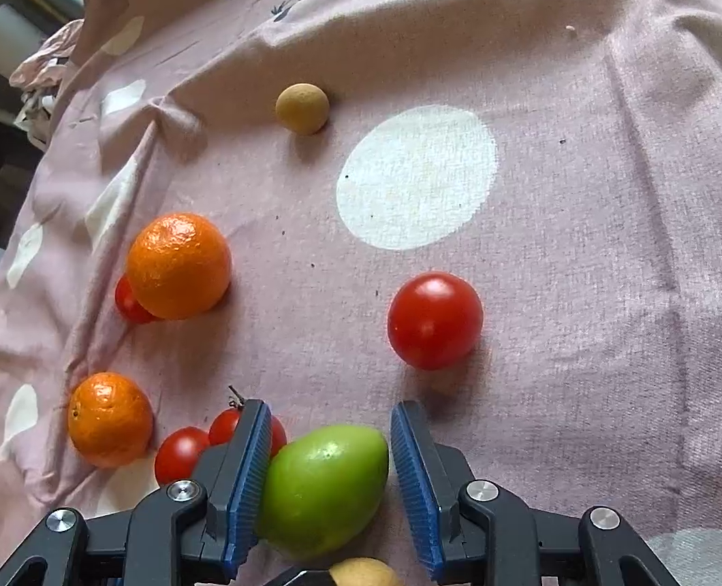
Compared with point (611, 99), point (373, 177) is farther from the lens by 48 mm.
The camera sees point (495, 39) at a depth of 153 mm.
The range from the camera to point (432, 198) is 154 mm.
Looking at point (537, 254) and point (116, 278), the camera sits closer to point (537, 254).
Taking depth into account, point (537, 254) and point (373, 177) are 76 mm apart.
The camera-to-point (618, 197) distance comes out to 112 mm.
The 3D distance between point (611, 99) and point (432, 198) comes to 80 mm.
